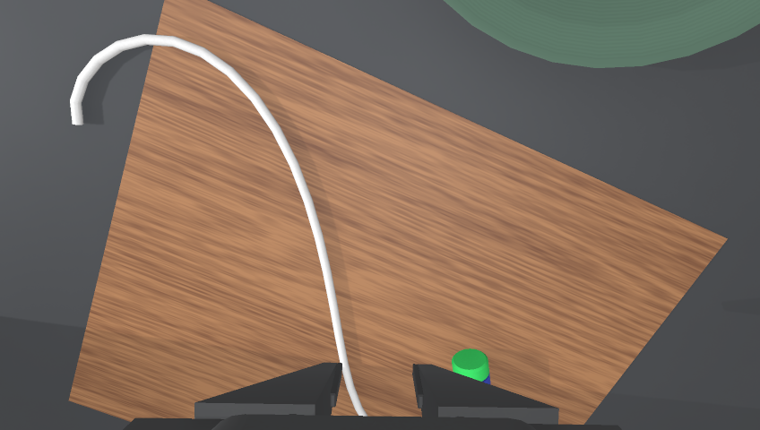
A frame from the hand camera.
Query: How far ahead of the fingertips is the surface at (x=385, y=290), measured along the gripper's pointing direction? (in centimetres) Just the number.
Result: 7.7
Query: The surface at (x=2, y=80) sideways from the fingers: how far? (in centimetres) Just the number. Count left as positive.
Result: 16.6
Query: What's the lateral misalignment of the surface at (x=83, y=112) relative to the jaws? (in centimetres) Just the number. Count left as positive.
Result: 13.2
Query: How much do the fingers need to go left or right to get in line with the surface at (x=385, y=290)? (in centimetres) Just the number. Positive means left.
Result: -0.4
